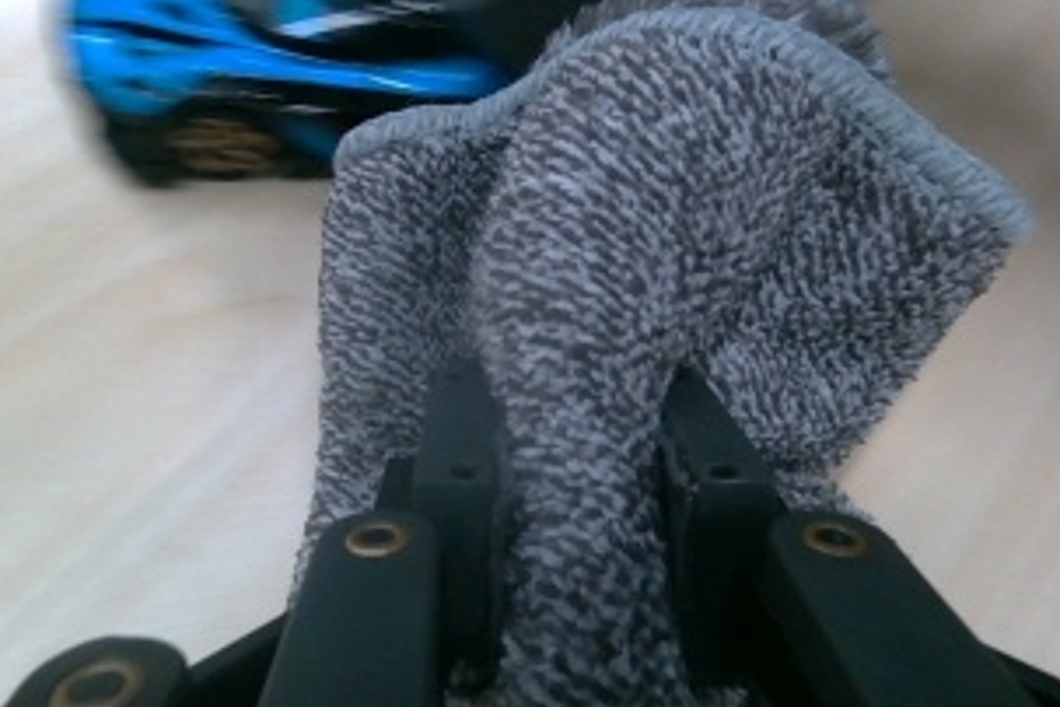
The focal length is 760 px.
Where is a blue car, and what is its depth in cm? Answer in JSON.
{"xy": [246, 50], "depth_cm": 14.3}
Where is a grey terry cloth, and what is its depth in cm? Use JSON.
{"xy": [697, 204], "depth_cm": 8.0}
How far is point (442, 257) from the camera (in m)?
0.098
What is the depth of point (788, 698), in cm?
6.1
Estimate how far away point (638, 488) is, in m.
0.070
